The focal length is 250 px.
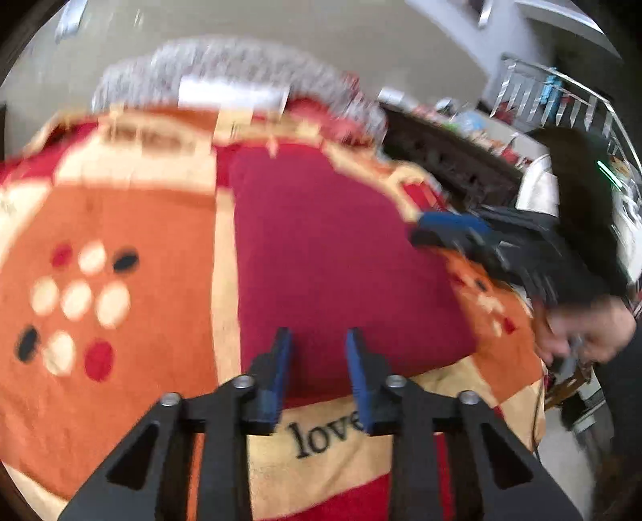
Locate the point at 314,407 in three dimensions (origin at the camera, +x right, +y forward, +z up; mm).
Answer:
(-3, 145, -91)

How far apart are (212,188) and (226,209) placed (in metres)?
0.036

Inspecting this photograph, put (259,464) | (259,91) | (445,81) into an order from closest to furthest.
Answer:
(259,464) < (259,91) < (445,81)

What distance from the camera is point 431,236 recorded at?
6.49 inches

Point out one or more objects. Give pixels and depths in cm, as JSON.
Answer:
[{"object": "patterned blanket", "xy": [120, 224], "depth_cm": 19.4}, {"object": "maroon garment", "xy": [341, 256], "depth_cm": 19.2}]

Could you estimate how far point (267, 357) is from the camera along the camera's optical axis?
98 mm

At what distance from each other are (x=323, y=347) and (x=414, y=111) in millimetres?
1478

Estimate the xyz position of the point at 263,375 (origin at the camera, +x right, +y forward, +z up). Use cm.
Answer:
(-2.1, 8.7, -4.0)

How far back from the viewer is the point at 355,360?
0.101m

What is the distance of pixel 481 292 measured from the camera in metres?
0.358

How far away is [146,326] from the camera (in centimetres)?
14.3

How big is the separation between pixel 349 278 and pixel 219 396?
0.130 metres

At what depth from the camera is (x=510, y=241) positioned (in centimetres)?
11.2

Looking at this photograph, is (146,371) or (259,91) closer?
(146,371)

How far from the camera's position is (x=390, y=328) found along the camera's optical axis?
0.532ft

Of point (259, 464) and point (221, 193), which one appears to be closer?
point (259, 464)

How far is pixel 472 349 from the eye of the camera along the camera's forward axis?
0.177 metres

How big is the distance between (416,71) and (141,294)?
1881 millimetres
